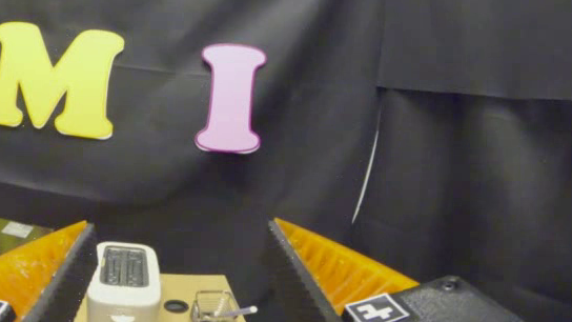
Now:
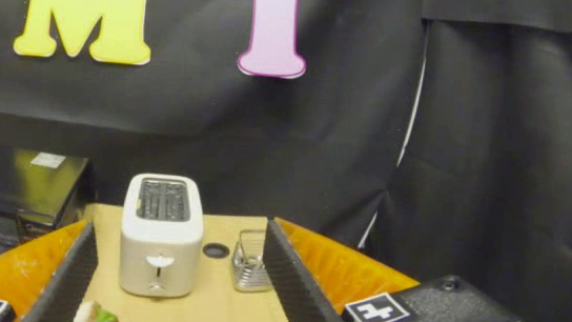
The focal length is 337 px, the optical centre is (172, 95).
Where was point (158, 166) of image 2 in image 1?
[119, 234]
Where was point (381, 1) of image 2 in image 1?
[336, 72]
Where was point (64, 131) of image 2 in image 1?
[30, 197]
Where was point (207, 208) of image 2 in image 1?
[166, 270]
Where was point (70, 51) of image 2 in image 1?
[36, 122]
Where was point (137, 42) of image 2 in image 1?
[100, 118]
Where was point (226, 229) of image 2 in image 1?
[185, 288]
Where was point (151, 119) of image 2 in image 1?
[113, 189]
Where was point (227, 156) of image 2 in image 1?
[185, 222]
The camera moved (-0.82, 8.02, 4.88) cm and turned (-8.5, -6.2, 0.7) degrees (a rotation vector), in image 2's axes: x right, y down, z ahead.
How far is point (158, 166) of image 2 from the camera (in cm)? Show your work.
In image 1: (119, 234)
Lens distortion: too large to triangulate
Estimated depth ~ 82.0 cm
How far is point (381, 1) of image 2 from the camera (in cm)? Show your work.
In image 1: (336, 72)
Lens distortion: too large to triangulate
Estimated depth ~ 72.9 cm
